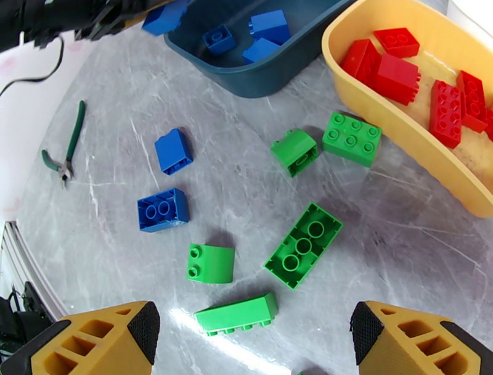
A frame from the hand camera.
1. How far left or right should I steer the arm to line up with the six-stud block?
Right 80mm.
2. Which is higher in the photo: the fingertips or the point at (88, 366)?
The fingertips.
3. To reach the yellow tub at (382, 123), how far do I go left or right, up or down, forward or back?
Right 105mm; up 46mm; forward 138mm.
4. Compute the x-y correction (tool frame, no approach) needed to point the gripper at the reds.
Right 125mm; up 86mm.
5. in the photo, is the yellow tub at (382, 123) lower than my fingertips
No.
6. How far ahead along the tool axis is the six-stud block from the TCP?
146mm.
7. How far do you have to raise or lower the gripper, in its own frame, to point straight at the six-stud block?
Up 29mm.
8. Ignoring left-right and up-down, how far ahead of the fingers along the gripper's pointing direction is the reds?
158mm.
